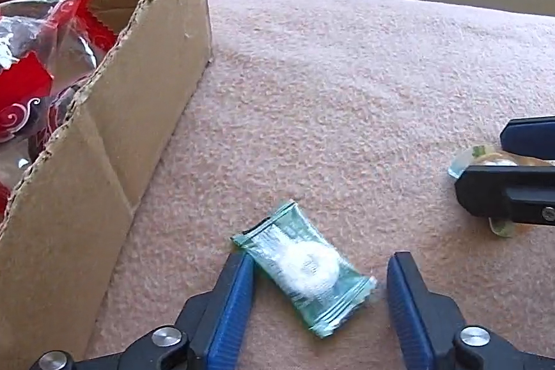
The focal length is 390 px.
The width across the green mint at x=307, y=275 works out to 2.1 cm.
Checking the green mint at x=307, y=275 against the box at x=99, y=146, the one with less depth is the box.
